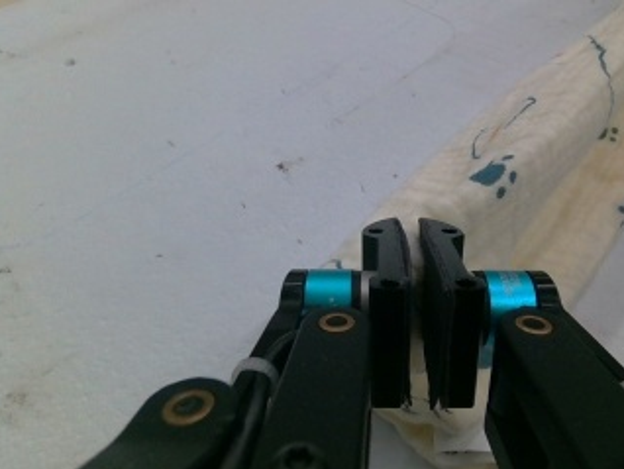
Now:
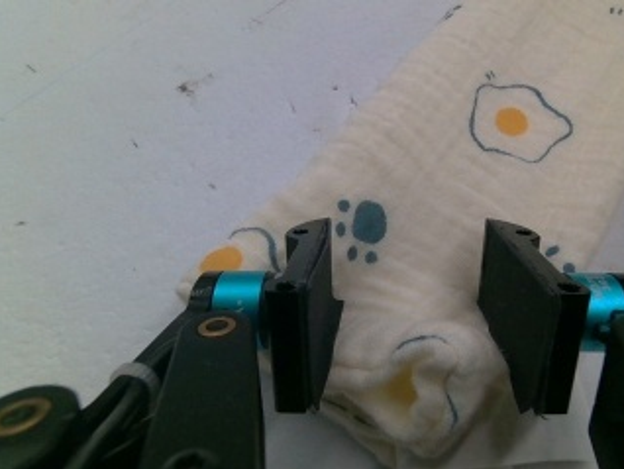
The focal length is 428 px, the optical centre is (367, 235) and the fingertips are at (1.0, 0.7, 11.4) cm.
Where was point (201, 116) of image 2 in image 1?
[293, 189]
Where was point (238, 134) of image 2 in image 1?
[320, 204]
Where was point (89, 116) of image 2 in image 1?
[210, 182]
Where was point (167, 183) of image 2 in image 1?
[266, 236]
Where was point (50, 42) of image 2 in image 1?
[185, 125]
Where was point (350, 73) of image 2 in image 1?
[407, 165]
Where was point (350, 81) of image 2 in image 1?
[406, 171]
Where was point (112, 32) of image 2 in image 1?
[230, 120]
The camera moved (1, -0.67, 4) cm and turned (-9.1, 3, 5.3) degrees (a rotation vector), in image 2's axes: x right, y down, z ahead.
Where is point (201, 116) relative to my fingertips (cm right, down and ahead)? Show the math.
Same point in image 1: (293, 189)
Lens distortion: small
Without the rotation = (293, 189) rotated by (9.1, -3, -5.3) degrees = (260, 126)
Disparity in x = 260 - 201 = 59 px
Pixels from centre = 260 - 367 = -107 px
Depth = (focal length × move right - pixels from centre × move ahead) / disparity = (428 × 1 - (-107) × 4) / 59 = (428 - (-428)) / 59 = 856 / 59 = 14.5 cm
Right of the camera = (x - centre x) × depth / focal length = (201 - 367) × 14.5 / 428 = -5.6 cm
Down from the camera = (y - centre y) × depth / focal length = (116 - 235) × 14.5 / 428 = -4.0 cm
From the fingertips = (right, down, depth) - fingertips = (-5.6, -4.0, 14.5) - (1.0, 0.7, 11.4) = (-6.6, -4.7, 3.1) cm
Between the fingers? no
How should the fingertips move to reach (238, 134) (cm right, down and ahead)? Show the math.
Same point in image 1: (320, 204)
Lens distortion: small
Without the rotation = (320, 204) rotated by (9.1, -3, -5.3) degrees = (290, 140)
Disparity in x = 290 - 238 = 52 px
Pixels from centre = 290 - 367 = -77 px
Depth = (focal length × move right - pixels from centre × move ahead) / disparity = (428 × 1 - (-77) × 4) / 52 = (428 - (-308)) / 52 = 736 / 52 = 14.2 cm
Right of the camera = (x - centre x) × depth / focal length = (238 - 367) × 14.2 / 428 = -4.3 cm
Down from the camera = (y - centre y) × depth / focal length = (134 - 235) × 14.2 / 428 = -3.4 cm
From the fingertips = (right, down, depth) - fingertips = (-4.3, -3.4, 14.2) - (1.0, 0.7, 11.4) = (-5.3, -4.1, 2.8) cm
Between the fingers? no
